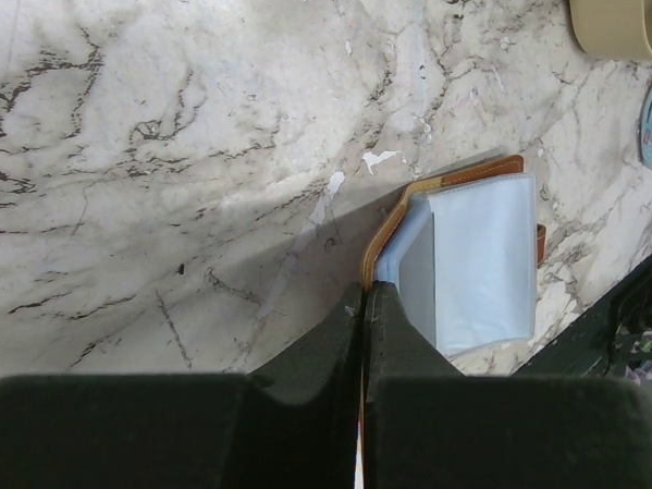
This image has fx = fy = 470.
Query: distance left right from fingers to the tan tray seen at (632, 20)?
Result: 13.1 centimetres right.
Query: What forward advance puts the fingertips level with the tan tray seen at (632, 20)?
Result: Approx. 15.2 centimetres.
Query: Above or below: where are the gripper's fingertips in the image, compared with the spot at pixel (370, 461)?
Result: Above.
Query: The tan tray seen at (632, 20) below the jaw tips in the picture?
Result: No.
